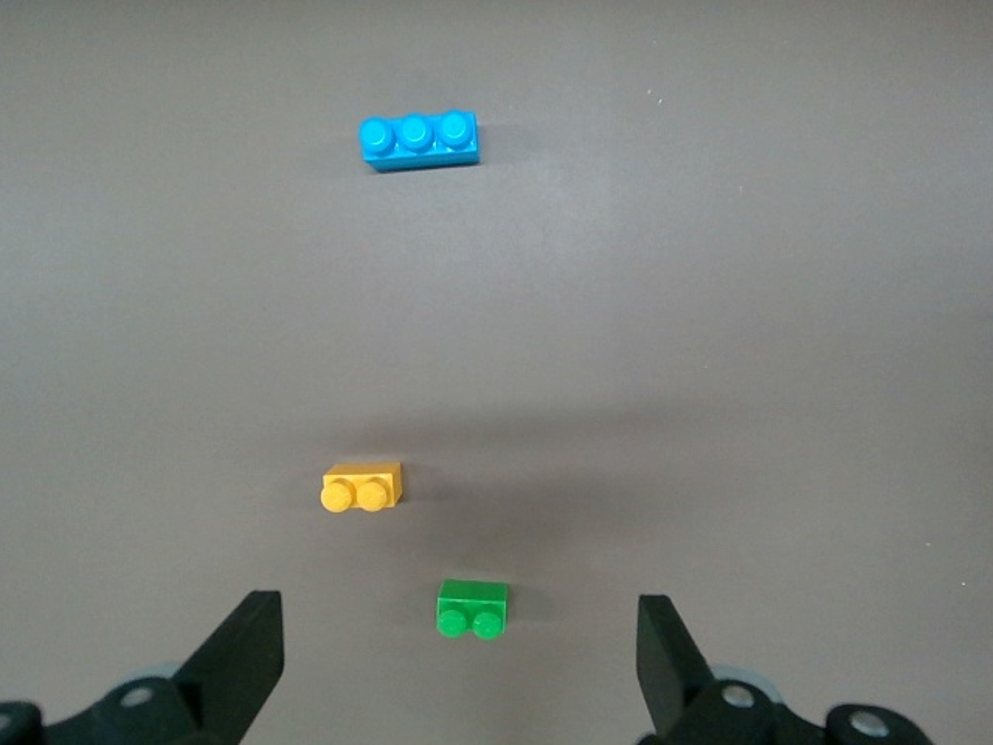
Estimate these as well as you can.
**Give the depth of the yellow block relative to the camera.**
51.8 cm.

